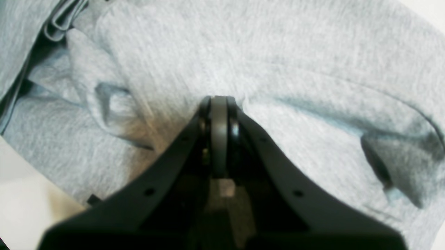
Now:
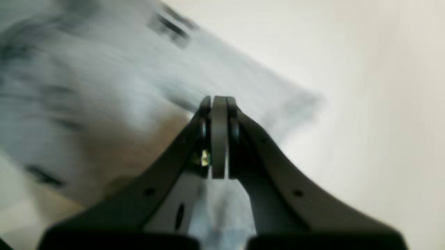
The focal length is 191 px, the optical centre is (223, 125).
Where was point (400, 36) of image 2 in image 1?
out of view
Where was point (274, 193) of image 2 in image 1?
on the gripper
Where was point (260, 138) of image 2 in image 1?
on the gripper
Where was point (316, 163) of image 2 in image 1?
out of view
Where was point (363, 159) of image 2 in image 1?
out of view
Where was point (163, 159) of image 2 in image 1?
on the gripper
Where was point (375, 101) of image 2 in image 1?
out of view
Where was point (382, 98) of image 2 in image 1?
out of view
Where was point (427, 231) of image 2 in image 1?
out of view
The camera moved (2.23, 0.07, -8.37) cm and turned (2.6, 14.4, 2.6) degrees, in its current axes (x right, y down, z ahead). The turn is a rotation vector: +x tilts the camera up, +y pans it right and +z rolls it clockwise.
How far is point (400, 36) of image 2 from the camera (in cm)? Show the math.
Same point in image 1: out of view, so can't triangulate
Depth by eye ≈ 24.3 cm
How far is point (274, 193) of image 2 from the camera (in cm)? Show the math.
Same point in image 1: it moves with the camera, so can't triangulate
Depth by eye ≈ 6.2 cm
